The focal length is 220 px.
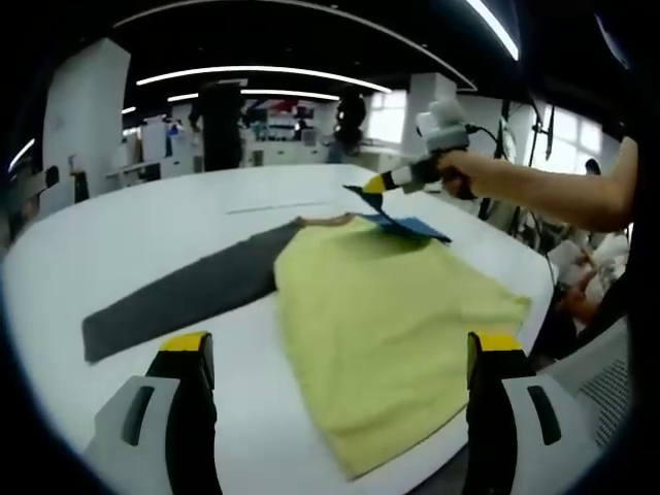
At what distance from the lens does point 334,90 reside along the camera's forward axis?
5081 millimetres

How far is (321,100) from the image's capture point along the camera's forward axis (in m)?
5.166

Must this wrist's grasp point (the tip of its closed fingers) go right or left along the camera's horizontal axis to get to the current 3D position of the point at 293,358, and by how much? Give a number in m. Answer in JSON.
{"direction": "left", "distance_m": 0.042}

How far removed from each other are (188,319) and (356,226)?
35.1 centimetres

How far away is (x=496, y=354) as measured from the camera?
6.5 cm

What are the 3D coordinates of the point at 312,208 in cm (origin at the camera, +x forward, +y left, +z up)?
(54.7, 6.6, 8.8)

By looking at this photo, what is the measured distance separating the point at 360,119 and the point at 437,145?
2.412 meters

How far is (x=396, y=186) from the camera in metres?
0.313

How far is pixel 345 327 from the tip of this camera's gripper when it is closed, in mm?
110

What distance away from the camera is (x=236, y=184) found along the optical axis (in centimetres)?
70.5

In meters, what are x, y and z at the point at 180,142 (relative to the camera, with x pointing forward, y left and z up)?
(1.677, 1.660, 1.058)

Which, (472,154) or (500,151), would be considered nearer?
(472,154)

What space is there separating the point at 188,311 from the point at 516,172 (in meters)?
0.446

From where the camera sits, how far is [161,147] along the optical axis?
60.69 inches

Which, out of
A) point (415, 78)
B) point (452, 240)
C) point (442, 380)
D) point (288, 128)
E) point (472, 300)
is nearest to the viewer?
point (442, 380)

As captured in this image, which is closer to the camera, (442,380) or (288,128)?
(442,380)

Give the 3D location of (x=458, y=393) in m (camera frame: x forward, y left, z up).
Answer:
(0.155, -0.118, -0.148)

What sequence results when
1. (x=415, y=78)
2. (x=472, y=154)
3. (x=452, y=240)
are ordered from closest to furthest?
1. (x=472, y=154)
2. (x=452, y=240)
3. (x=415, y=78)

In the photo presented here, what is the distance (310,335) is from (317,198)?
47.4cm

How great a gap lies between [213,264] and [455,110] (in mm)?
423

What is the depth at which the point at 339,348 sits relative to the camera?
20.1cm

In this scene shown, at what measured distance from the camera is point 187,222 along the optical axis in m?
0.418

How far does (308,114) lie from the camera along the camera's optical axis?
5260 millimetres

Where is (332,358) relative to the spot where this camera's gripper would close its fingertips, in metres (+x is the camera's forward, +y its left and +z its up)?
(0.065, 0.004, -0.059)

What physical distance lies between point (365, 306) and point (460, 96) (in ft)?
19.228

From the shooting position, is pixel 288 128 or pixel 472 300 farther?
pixel 288 128

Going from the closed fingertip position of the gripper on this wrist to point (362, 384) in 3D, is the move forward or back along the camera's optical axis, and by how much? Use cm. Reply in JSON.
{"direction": "forward", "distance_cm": 4.5}
